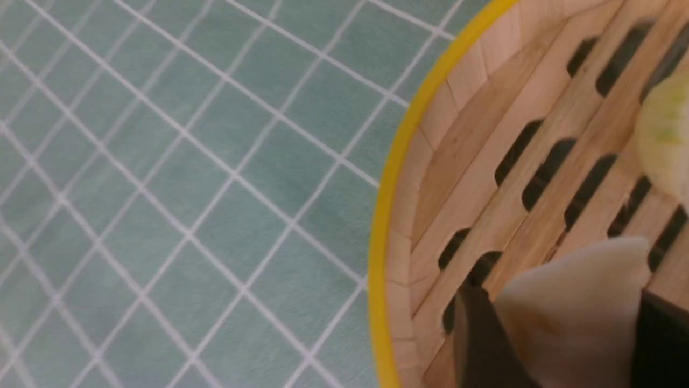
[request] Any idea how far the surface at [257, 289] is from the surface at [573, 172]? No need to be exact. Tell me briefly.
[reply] ~7 inches
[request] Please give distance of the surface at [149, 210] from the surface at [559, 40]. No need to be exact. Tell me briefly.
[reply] Roughly 10 inches.
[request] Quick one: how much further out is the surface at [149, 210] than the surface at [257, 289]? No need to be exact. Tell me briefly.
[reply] The surface at [149, 210] is 2 inches farther back.
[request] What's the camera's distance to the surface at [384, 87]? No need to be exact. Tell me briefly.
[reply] It's about 11 inches away.
